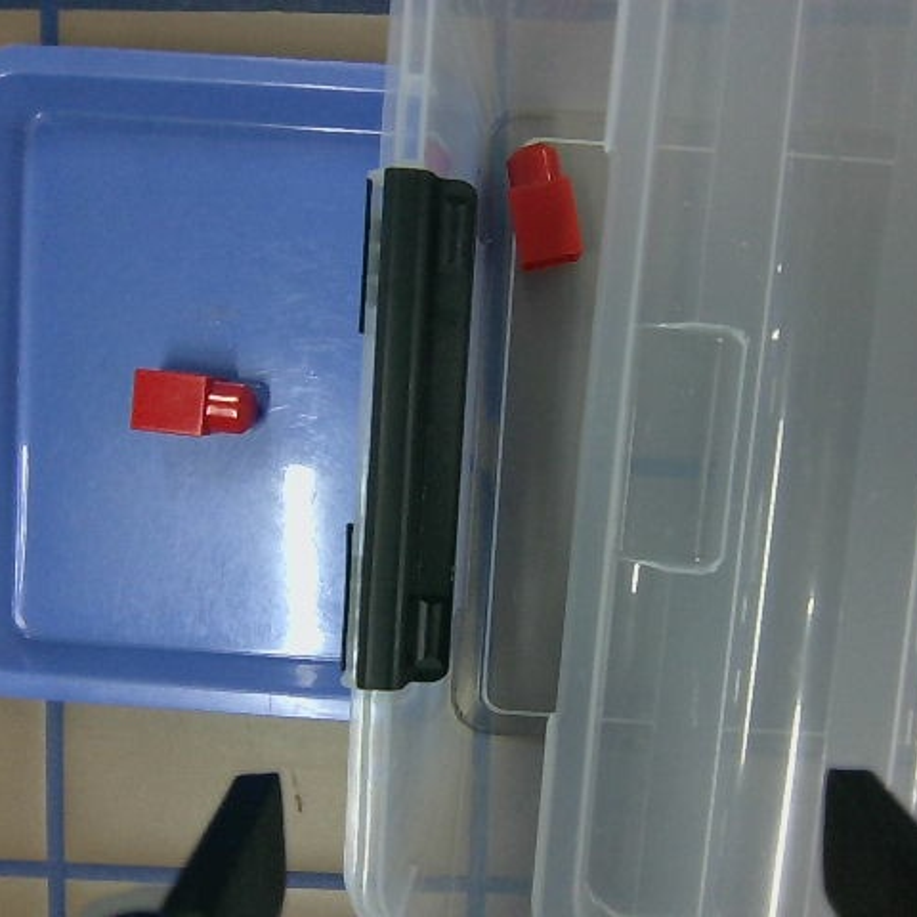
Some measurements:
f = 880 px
How far from the tips of my gripper is the lid at x=155, y=209?
Answer: Roughly 408 mm
